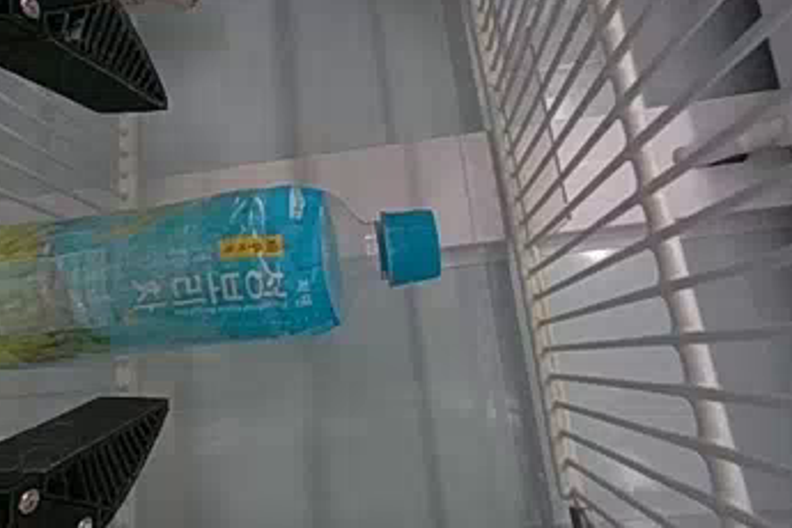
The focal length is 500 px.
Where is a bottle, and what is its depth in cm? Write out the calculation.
Pixel: (219, 269)
Endpoints: (182, 204), (197, 343)
Span in the image = sqrt((197 - 182)**2 + (343 - 204)**2) = 140 px
Actual span ~ 5.8 cm
Depth = focal length * actual span / span in the image = 500 * 5.8 / 140 = 20.7 cm
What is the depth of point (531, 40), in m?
0.277
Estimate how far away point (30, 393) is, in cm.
35.5
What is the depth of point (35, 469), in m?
0.113
